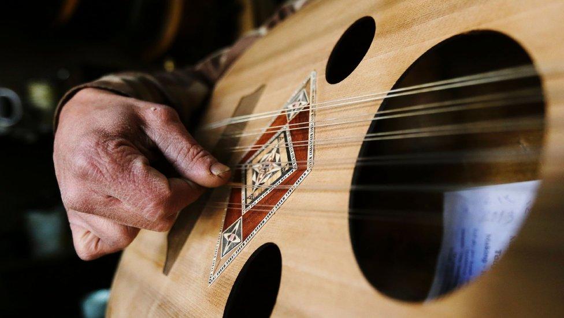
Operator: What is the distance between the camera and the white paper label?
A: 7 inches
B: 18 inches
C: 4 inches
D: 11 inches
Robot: A
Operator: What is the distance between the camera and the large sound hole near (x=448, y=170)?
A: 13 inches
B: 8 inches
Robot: B
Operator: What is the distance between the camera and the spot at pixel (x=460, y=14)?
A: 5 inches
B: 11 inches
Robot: A
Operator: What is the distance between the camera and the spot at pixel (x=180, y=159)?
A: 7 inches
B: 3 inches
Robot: A
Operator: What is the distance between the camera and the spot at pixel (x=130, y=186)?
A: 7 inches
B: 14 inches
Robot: A
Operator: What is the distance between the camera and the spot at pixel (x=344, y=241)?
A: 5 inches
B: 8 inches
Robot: A
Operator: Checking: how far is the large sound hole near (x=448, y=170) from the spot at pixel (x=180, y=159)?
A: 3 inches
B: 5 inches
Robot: B
